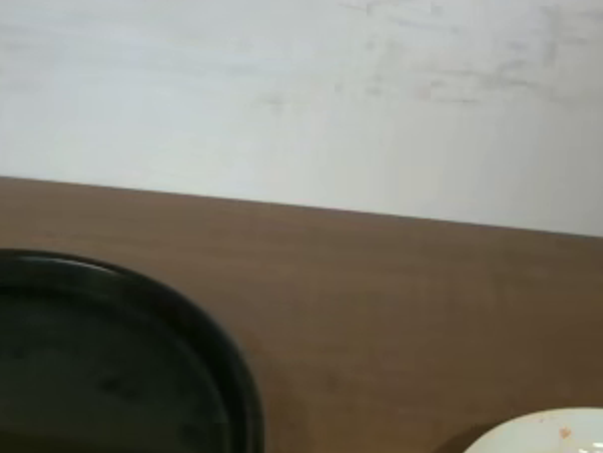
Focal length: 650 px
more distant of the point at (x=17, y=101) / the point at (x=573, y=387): point at (x=17, y=101)
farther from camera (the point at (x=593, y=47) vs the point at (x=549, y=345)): point at (x=593, y=47)
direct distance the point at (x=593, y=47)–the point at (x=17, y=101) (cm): 51.5
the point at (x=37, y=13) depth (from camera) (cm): 57.9
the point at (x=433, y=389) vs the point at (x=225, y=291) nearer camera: point at (x=433, y=389)
